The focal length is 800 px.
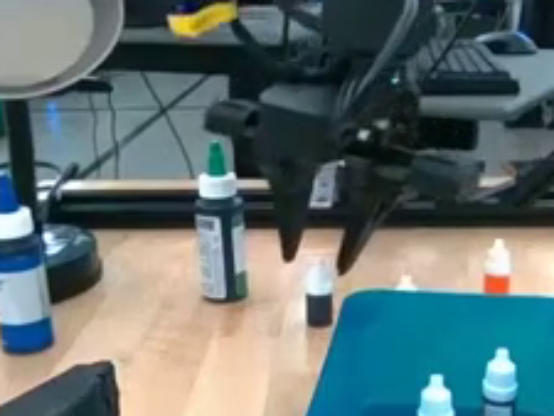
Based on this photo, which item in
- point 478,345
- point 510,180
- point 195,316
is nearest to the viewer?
point 478,345

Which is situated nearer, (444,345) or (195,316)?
(444,345)

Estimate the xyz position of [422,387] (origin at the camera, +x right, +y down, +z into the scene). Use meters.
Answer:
(0.081, 0.101, 0.441)

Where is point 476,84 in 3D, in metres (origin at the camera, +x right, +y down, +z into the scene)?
(0.269, -0.165, 1.071)

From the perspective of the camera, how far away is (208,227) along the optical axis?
594mm

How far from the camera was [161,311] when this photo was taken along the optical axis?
1.970 ft

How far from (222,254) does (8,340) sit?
16.2 centimetres

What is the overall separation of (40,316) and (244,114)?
0.194m

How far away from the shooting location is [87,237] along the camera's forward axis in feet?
2.179

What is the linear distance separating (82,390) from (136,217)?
71.1cm

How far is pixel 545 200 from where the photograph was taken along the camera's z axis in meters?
0.771

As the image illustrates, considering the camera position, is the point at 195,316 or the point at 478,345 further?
the point at 195,316

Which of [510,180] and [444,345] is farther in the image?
[510,180]

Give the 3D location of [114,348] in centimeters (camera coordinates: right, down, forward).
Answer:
(-11.1, 9.7, 54.9)

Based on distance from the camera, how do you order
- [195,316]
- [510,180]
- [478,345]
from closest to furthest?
[478,345] < [195,316] < [510,180]

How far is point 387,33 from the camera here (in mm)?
405

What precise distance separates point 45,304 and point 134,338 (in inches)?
2.55

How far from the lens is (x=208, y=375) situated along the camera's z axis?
50.6 centimetres

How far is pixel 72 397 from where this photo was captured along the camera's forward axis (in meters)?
0.091

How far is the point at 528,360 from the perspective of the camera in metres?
0.424

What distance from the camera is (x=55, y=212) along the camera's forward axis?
80.9cm

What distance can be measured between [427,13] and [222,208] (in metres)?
0.240

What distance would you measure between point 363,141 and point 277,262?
24.4 cm
